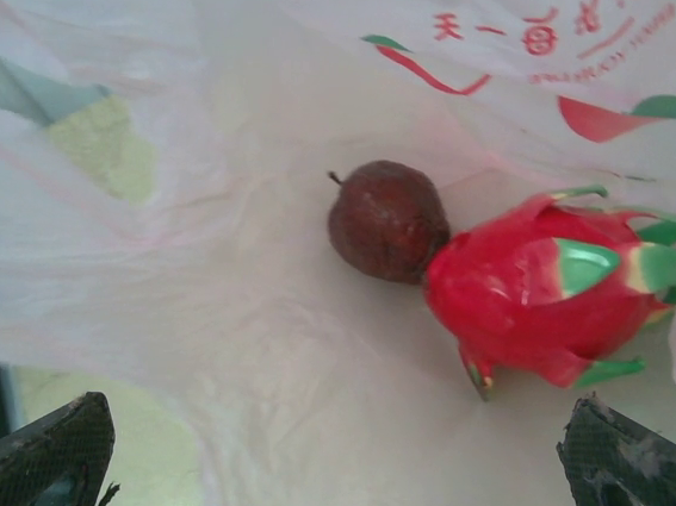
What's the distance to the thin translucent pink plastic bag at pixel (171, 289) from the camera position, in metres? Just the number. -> 0.358
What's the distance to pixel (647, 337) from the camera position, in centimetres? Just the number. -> 28.2
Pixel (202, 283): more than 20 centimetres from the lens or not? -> Yes
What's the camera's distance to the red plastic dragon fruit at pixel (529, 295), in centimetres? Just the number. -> 21.4
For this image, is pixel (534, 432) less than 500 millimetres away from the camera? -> Yes
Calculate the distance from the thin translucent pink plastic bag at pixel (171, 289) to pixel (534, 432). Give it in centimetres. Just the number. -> 26.8
